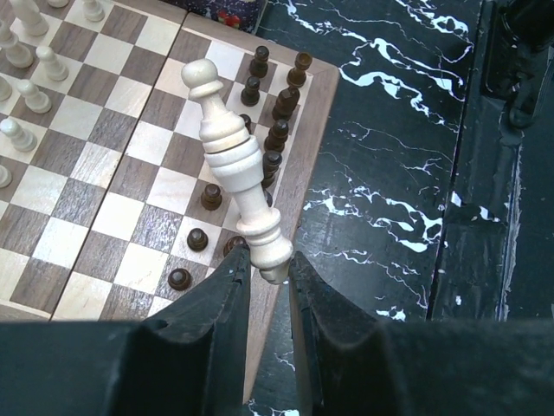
Q: Has the board at pixel [93, 221] got more than 51 cm of space between it and the camera? Format: JSON
A: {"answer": false}
Q: Determine whether the surface at [235, 127] is positioned at a distance of less than 6 cm from the camera. Format: JSON
A: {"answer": false}
Q: Tell me how far into the scene the surface at [166, 201] sits, measured from the camera. In centimeters, please. Format: JSON
A: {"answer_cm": 27.9}
